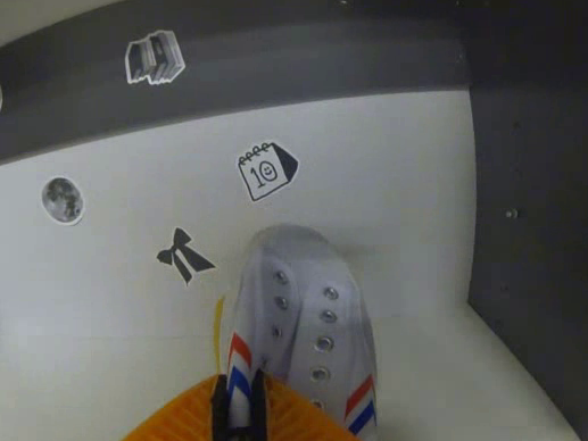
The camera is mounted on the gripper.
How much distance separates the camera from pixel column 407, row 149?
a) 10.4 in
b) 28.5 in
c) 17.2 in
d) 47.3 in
a
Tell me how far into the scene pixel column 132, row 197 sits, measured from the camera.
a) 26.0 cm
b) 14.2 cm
a
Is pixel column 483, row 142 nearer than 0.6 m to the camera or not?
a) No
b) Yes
b
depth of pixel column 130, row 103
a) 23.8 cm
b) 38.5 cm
a
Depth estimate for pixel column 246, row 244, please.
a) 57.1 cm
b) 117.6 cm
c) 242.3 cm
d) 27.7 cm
d
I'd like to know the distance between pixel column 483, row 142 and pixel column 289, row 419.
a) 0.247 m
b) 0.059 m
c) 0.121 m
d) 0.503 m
a
